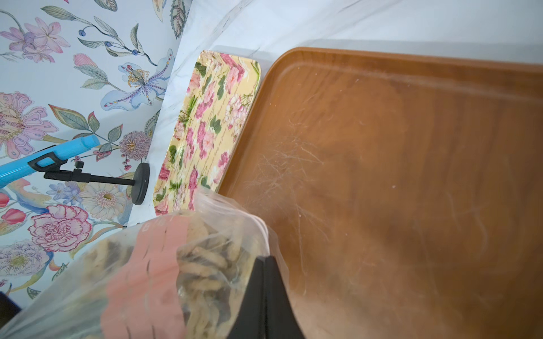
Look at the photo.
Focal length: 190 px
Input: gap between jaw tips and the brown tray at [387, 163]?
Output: 8.9 cm
